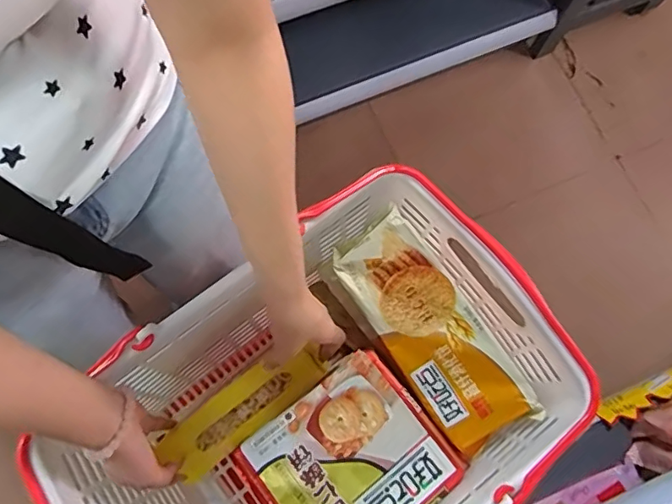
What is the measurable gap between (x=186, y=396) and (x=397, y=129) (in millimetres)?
1003

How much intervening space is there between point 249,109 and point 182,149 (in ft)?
0.485

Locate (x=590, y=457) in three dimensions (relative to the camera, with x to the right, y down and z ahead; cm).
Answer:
(58.9, 47.5, 120.3)

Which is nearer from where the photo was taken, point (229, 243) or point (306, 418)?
point (306, 418)

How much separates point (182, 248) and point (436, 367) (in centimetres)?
29.4

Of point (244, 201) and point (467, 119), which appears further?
point (467, 119)

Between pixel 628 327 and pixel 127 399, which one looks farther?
pixel 628 327

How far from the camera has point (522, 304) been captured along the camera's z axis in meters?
0.486

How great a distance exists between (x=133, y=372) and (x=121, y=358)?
30 mm

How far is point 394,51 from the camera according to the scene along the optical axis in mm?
1115

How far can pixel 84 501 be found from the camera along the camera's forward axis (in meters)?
0.454

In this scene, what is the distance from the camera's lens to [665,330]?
45.23 inches

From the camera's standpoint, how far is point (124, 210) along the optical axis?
17.59 inches

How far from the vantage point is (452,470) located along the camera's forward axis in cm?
49.7

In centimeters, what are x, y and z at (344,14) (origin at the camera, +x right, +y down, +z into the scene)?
(1.8, -50.5, 111.2)

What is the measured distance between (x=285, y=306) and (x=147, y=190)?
0.527 feet

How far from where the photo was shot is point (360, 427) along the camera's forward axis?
0.504m

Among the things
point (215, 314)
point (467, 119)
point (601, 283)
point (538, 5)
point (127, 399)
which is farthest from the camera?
point (467, 119)

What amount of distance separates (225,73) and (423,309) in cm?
29.9

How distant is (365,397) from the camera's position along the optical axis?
0.511 metres

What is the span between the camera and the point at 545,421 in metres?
0.496

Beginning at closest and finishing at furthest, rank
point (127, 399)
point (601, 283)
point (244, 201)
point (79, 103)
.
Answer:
point (79, 103), point (244, 201), point (127, 399), point (601, 283)

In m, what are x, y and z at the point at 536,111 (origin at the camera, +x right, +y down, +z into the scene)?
(0.495, -0.347, 1.283)
